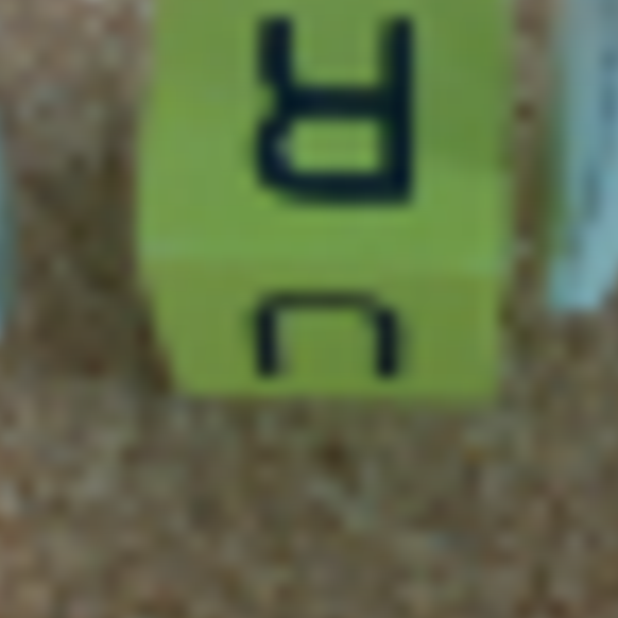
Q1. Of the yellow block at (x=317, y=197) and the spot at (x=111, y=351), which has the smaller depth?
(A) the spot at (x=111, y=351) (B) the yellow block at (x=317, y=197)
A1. (B) the yellow block at (x=317, y=197)

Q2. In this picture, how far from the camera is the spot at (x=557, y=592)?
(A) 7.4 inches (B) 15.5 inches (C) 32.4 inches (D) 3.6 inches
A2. (A) 7.4 inches

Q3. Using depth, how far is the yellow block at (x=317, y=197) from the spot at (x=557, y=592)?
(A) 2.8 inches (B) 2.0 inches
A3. (B) 2.0 inches

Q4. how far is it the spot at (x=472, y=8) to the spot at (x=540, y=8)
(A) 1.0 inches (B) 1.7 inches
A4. (B) 1.7 inches

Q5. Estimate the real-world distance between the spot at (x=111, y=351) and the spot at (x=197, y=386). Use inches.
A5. 0.4 inches

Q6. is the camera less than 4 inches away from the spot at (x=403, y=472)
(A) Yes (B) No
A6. (B) No

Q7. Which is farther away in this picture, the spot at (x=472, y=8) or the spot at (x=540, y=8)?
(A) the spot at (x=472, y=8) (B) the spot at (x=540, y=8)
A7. (B) the spot at (x=540, y=8)

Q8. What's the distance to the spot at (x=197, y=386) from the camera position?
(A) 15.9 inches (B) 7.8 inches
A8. (B) 7.8 inches

